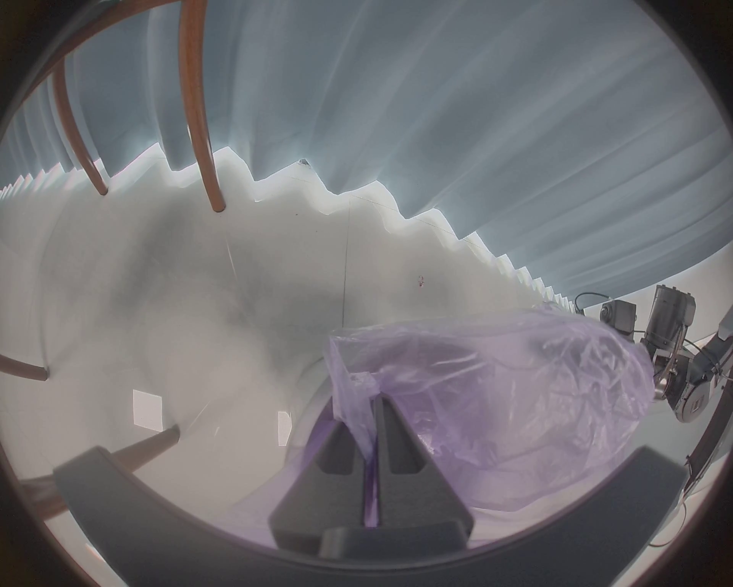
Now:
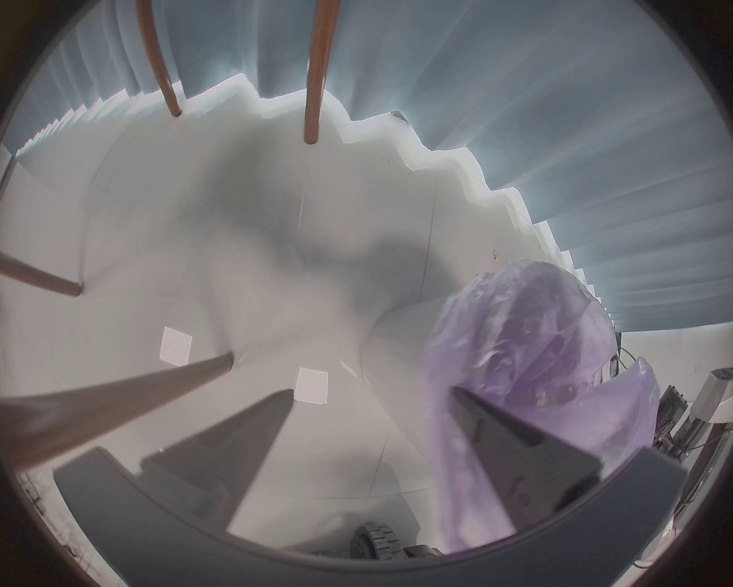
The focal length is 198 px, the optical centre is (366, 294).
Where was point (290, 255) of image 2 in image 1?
[211, 326]
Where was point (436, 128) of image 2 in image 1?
[336, 173]
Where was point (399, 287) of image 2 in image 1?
[319, 337]
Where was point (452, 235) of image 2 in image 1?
[369, 273]
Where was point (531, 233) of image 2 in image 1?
[462, 247]
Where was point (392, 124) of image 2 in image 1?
[300, 174]
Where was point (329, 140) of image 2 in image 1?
[239, 202]
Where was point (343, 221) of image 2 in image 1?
[256, 283]
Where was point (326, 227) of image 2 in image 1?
[240, 292]
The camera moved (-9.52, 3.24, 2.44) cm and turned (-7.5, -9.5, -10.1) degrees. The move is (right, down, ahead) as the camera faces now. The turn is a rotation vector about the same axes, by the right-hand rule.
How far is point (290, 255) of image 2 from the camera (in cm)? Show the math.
In image 1: (211, 326)
Lens distortion: too large to triangulate
Depth by eye ≈ 29.6 cm
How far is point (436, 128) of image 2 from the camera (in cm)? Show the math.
In image 1: (336, 173)
Lens distortion: too large to triangulate
Depth by eye ≈ 31.7 cm
